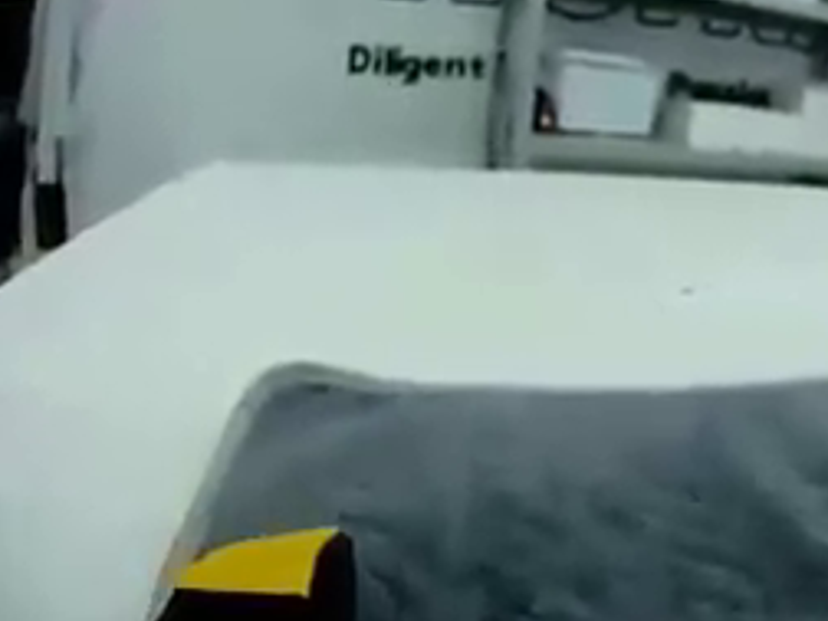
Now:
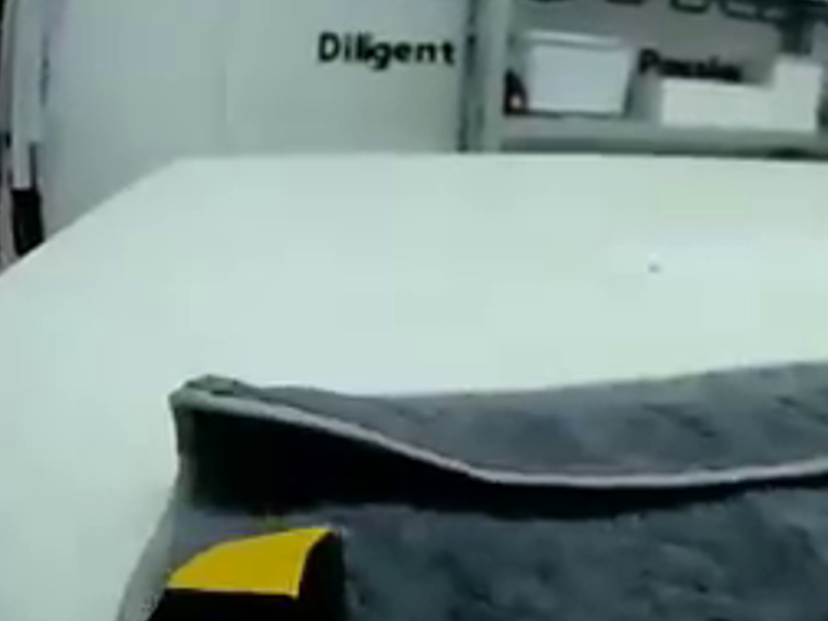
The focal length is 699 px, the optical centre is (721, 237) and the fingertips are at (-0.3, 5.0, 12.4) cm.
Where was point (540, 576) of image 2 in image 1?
[577, 590]
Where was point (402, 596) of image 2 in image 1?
[439, 603]
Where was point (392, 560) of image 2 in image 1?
[428, 567]
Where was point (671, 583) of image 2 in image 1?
[706, 601]
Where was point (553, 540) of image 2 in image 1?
[590, 555]
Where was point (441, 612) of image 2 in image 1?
out of view
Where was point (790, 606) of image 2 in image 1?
out of view
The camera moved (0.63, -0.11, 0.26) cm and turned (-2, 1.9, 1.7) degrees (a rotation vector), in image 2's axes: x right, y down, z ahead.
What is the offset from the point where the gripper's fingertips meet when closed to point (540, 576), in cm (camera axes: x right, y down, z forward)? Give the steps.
In image 1: (577, 590)
Lens distortion: too large to triangulate
Estimated depth ≈ 15.7 cm
Right of the camera ≈ -4.6 cm
Down from the camera ≈ 8.5 cm
Offset = (right, down, depth) - fingertips = (-4.6, 8.5, 15.7) - (-0.3, 5.0, 12.4) = (-4.3, 3.5, 3.3) cm
Between the fingers? no
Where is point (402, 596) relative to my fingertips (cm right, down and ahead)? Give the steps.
In image 1: (439, 603)
Lens distortion: too large to triangulate
Estimated depth ≈ 13.8 cm
Right of the camera ≈ -7.6 cm
Down from the camera ≈ 8.6 cm
Offset = (right, down, depth) - fingertips = (-7.6, 8.6, 13.8) - (-0.3, 5.0, 12.4) = (-7.3, 3.6, 1.4) cm
Between the fingers? no
